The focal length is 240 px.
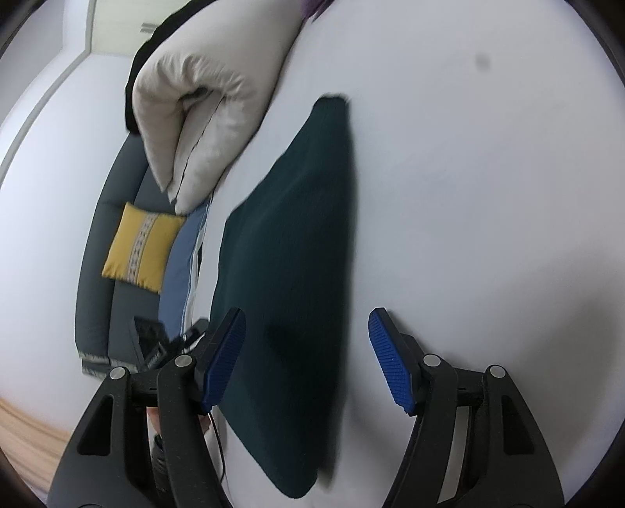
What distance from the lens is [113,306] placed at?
1027mm

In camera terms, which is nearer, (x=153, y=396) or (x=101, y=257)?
(x=153, y=396)

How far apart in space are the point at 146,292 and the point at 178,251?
497mm

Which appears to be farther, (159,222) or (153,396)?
(159,222)

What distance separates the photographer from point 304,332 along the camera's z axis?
0.443 ft

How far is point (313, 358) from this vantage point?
130 millimetres

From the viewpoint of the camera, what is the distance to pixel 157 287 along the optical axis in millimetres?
1035

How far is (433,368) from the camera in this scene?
61 mm

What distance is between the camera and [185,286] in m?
0.83

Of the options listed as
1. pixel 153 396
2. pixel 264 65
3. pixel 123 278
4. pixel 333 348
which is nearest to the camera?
pixel 153 396

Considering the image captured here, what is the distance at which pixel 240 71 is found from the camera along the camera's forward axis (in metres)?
0.30

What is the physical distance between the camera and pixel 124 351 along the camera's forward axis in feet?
3.38

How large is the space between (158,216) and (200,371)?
1371 millimetres

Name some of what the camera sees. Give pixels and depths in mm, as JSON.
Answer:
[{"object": "blue cloth", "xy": [180, 270], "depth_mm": 846}, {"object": "yellow cushion", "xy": [141, 246], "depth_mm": 1023}]

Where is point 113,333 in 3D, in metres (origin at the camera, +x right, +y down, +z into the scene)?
(-1.150, 0.485, 1.019)

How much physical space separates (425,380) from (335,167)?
0.13 metres

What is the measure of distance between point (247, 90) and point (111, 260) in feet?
3.89

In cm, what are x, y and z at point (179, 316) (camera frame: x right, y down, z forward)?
(-50.0, 25.2, 82.2)
